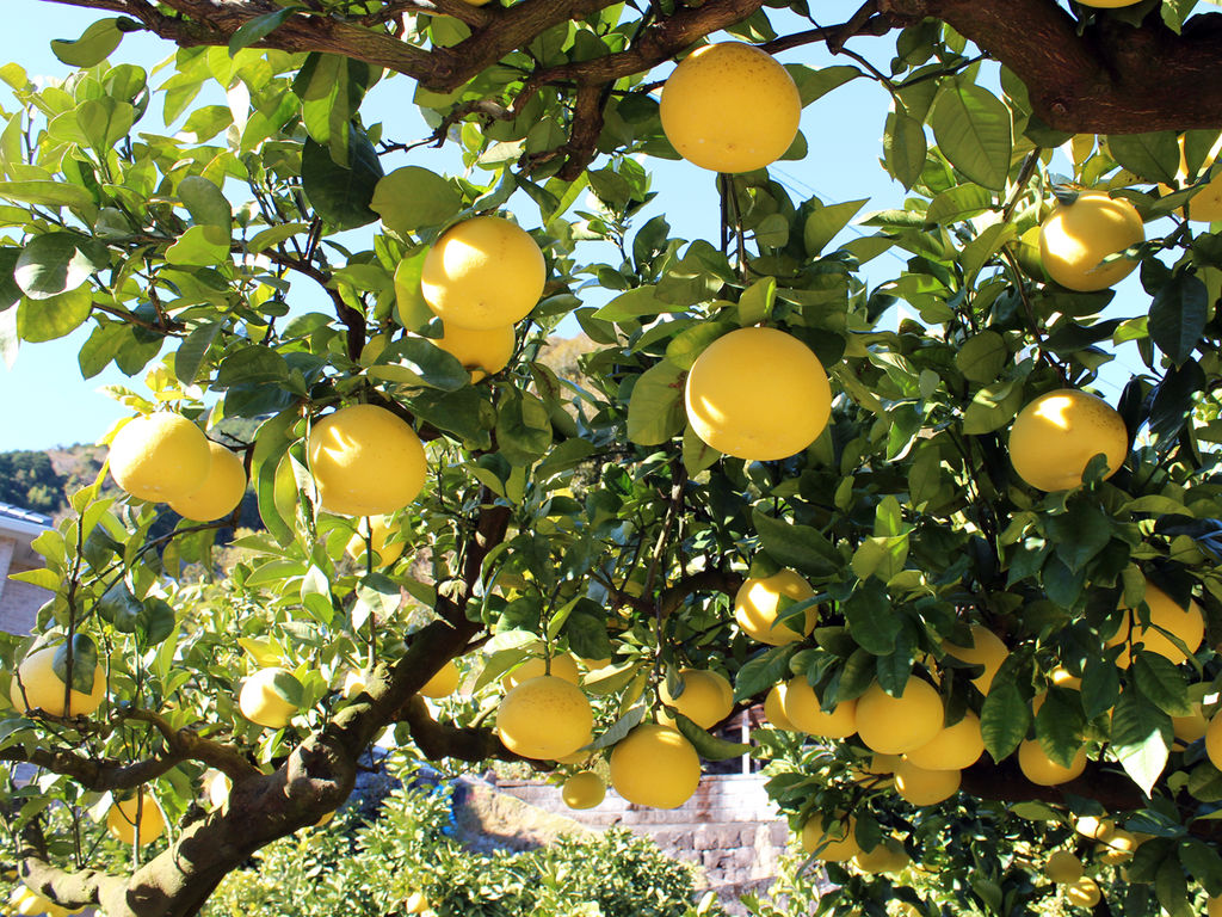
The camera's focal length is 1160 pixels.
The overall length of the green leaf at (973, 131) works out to 12.2 centimetres.
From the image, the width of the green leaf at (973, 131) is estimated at 7.7 centimetres.
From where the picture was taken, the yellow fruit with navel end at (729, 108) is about 98.3 centimetres away.
